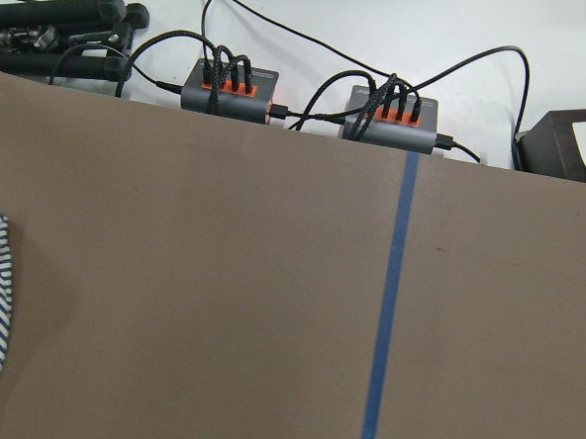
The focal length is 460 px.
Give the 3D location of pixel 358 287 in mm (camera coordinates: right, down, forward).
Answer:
(50, 52, 348)

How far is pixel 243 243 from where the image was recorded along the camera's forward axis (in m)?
0.360

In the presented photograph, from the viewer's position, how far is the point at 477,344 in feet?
1.098

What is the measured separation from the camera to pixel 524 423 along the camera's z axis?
12.54 inches

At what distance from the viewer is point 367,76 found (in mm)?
439

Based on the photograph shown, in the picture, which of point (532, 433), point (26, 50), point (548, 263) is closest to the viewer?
point (532, 433)

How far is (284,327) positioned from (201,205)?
11.8 centimetres

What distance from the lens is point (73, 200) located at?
1.225 feet

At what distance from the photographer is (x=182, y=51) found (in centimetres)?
53.3

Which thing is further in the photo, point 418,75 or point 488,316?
point 418,75

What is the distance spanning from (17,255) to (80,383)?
114 mm

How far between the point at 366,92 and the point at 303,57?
9.2cm

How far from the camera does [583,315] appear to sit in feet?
1.114

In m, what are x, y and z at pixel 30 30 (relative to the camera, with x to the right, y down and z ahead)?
(-0.282, -0.204, 0.493)

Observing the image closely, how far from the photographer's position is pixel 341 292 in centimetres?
34.8

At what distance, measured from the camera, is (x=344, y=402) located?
0.324 meters

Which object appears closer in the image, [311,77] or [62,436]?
[62,436]

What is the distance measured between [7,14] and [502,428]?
598 mm

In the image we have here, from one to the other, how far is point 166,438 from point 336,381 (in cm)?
12.5

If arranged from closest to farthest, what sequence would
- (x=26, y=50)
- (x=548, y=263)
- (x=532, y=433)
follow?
1. (x=532, y=433)
2. (x=548, y=263)
3. (x=26, y=50)

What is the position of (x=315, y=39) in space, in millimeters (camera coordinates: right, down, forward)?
(26, -210, 535)

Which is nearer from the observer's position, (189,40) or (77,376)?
(77,376)

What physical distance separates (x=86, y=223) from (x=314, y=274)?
186mm
